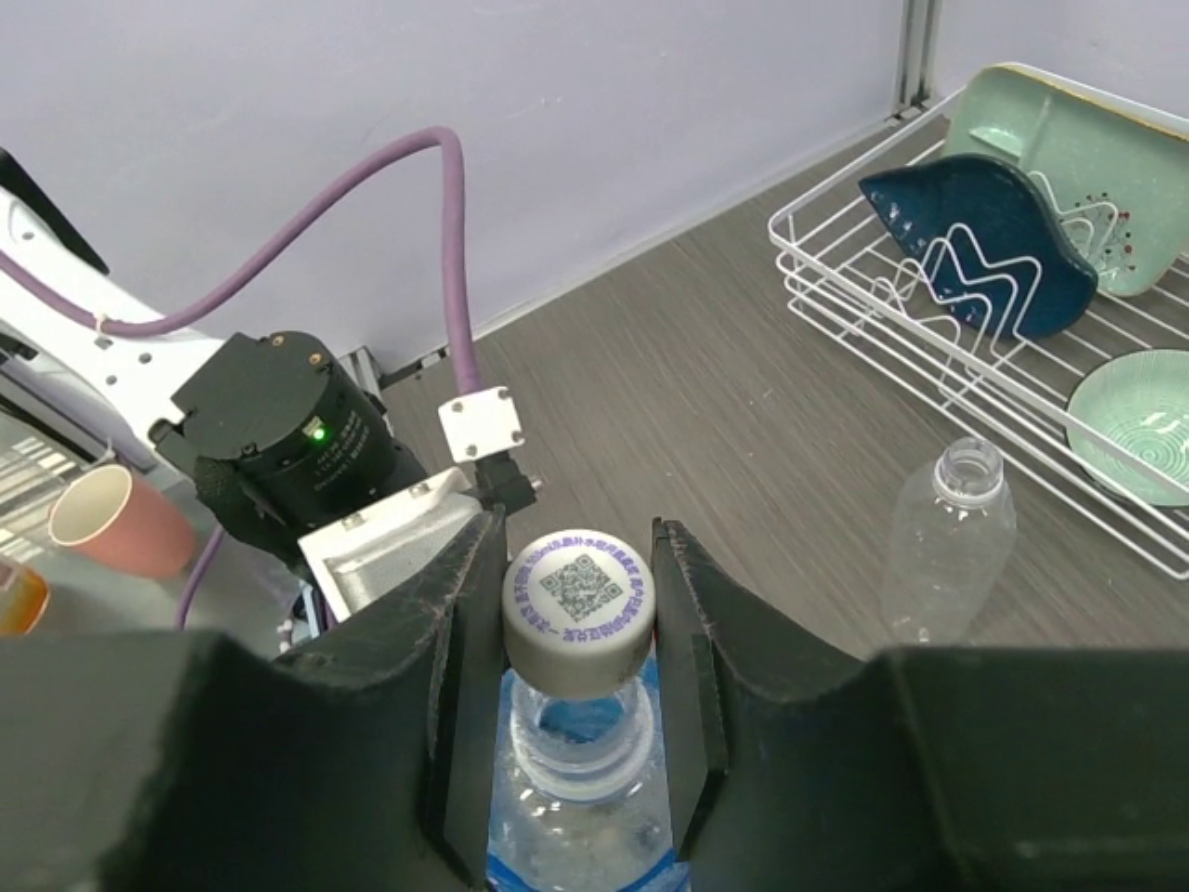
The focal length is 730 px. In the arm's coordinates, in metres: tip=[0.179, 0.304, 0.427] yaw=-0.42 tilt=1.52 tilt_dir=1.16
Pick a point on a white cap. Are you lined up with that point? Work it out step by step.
White cap: at (580, 593)
Spot straight below the gripper: (743, 845)
Error right in the picture ≈ 0.004 m
Error up in the picture ≈ -0.020 m (measured parallel to the ground, though from here the point appears above the landing spot)
Picture right, in the arm's axes = (cos(yaw), sin(yaw)) = (cos(-0.42), sin(-0.42)) = (0.913, -0.408)
Picture up, in the arm's axes = (-sin(yaw), cos(yaw)) = (0.408, 0.913)
Move = error right · picture right + error up · picture up = 0.004 · (0.913, -0.408) + (-0.020) · (0.408, 0.913) = (-0.005, -0.020) m
Target = tip + move = (0.179, 0.304) + (-0.005, -0.020) = (0.174, 0.284) m
Distance to move = √((-0.005)² + (-0.020)²) = 0.021 m
Lined up (within 0.02 m)? 0.021 ≥ 0.02, so no
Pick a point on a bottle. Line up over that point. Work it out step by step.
Bottle: at (952, 543)
Spot straight below the gripper: (743, 845)
Error right in the picture ≈ 0.136 m
Error up in the picture ≈ 0.115 m
Picture right, in the arm's axes = (cos(yaw), sin(yaw)) = (cos(-0.42), sin(-0.42)) = (0.913, -0.408)
Picture up, in the arm's axes = (-sin(yaw), cos(yaw)) = (0.408, 0.913)
Move = error right · picture right + error up · picture up = 0.136 · (0.913, -0.408) + 0.115 · (0.408, 0.913) = (0.171, 0.050) m
Target = tip + move = (0.179, 0.304) + (0.171, 0.050) = (0.350, 0.354) m
Distance to move = √(0.171² + 0.050²) = 0.178 m
Lined up to begin with (within 0.02 m)? 0.178 ≥ 0.02, so no
